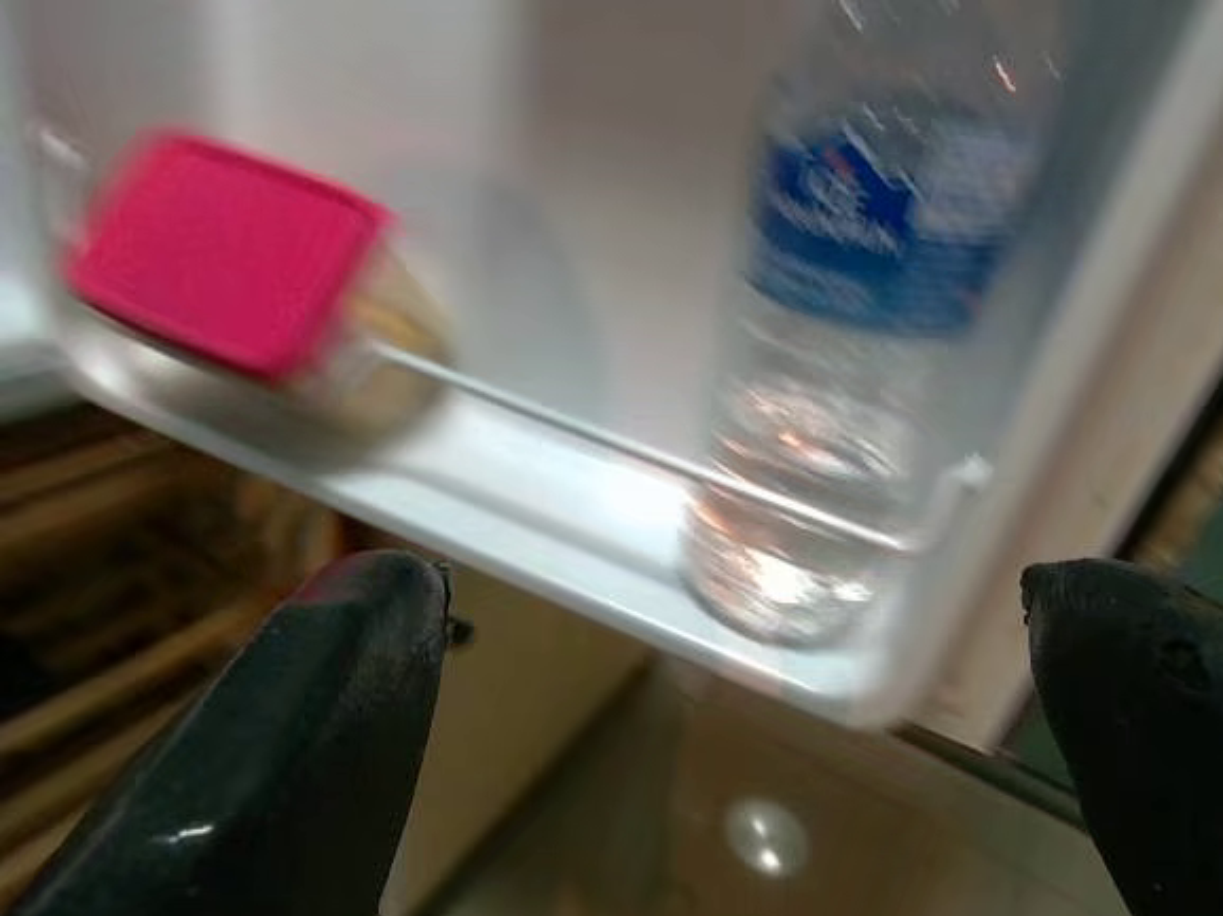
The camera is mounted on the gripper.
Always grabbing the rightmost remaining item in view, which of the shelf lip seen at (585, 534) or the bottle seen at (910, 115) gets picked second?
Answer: the shelf lip
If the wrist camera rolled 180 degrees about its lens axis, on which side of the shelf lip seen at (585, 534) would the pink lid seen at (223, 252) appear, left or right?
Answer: right
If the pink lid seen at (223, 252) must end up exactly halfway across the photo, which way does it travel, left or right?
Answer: right
